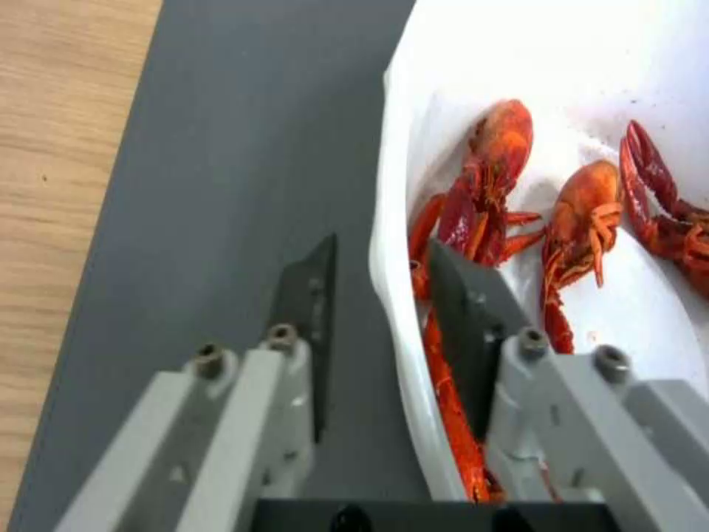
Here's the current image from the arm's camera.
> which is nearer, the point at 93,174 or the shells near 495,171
the shells near 495,171
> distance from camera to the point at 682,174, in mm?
about 176 mm
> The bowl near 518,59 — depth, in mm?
about 168 mm
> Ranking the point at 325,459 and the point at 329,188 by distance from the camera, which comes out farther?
the point at 329,188
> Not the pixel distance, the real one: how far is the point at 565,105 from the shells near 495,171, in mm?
about 60 mm
